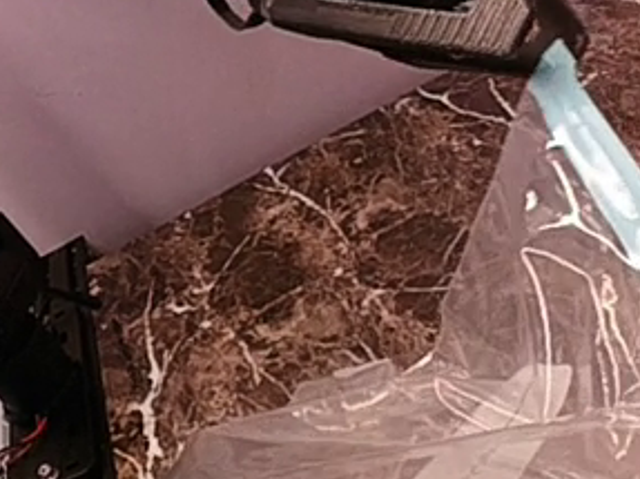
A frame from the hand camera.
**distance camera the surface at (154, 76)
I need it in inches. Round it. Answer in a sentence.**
The depth of the surface at (154, 76) is 26 in.

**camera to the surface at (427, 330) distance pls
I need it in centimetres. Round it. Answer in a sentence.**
From where the picture was taken, the surface at (427, 330) is about 47 cm away.

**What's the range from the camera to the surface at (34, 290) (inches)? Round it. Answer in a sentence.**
The surface at (34, 290) sits 20 in from the camera.

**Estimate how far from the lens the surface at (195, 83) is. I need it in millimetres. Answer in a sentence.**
The distance from the camera to the surface at (195, 83) is 680 mm.

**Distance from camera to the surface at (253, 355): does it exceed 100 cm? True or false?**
False

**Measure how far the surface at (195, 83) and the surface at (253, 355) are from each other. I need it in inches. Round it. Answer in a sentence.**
The vector from the surface at (195, 83) to the surface at (253, 355) has a length of 11 in.

